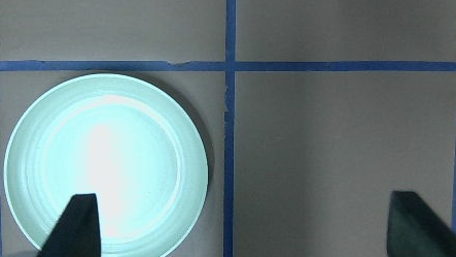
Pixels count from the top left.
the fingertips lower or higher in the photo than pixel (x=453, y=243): higher
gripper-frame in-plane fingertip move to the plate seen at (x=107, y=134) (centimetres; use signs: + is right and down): (-11.9, 7.1)
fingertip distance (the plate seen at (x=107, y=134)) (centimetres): 34.2
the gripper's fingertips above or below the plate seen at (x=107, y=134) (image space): below
